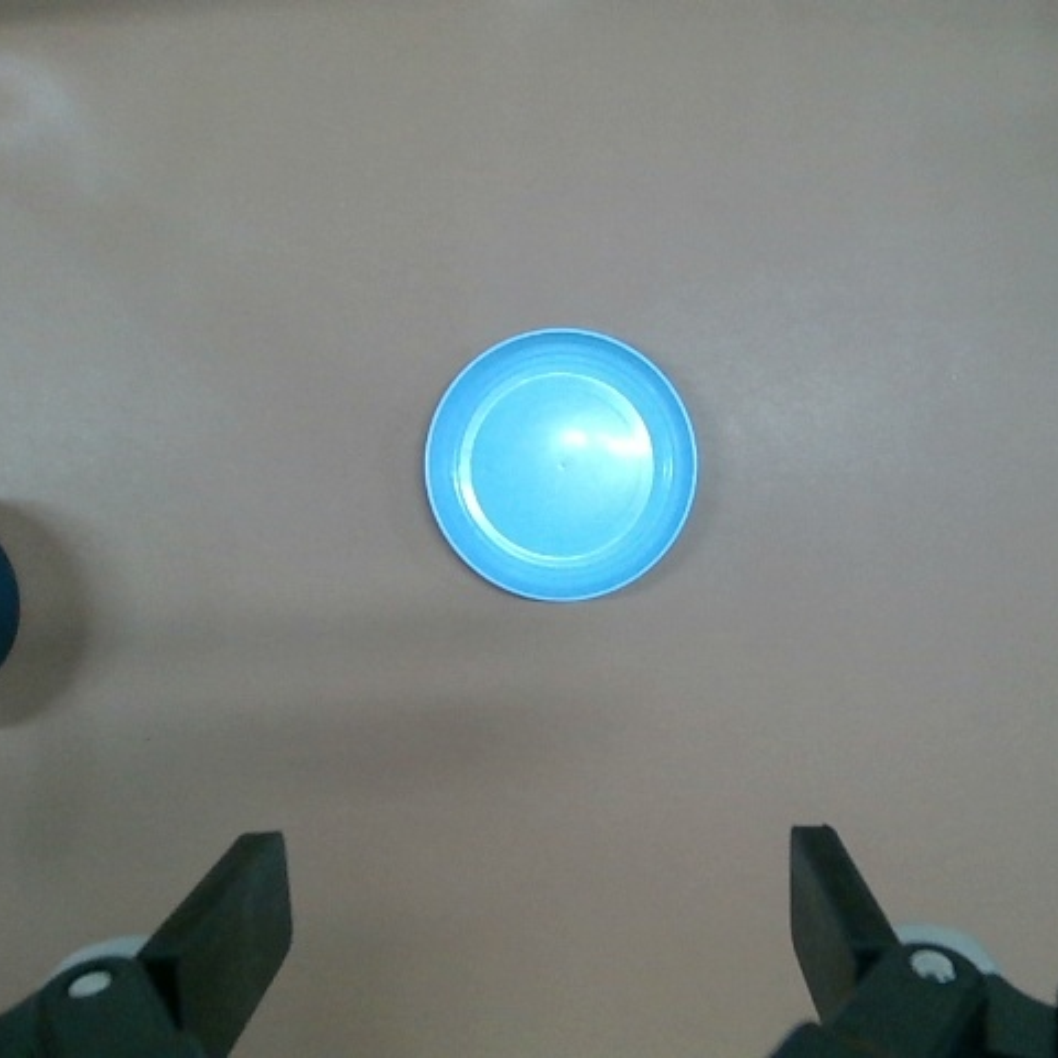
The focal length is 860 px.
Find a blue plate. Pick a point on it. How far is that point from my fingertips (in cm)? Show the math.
Where the fingertips would meet: pixel (539, 843), depth ≈ 16.4 cm
Blue plate: pixel (558, 452), depth ≈ 63.4 cm
Forward = object depth - fingertip depth = 63.4 - 16.4 = 47.0 cm
Right of the fingertips ≈ -1.7 cm
Down from the fingertips ≈ -11.9 cm
Distance = √(forward² + right² + down²) = √(47.0² + (-1.7)² + (-11.9)²) = 48.5 cm
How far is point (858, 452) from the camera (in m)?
0.644
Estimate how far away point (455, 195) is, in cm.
63.3
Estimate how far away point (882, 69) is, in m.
0.632
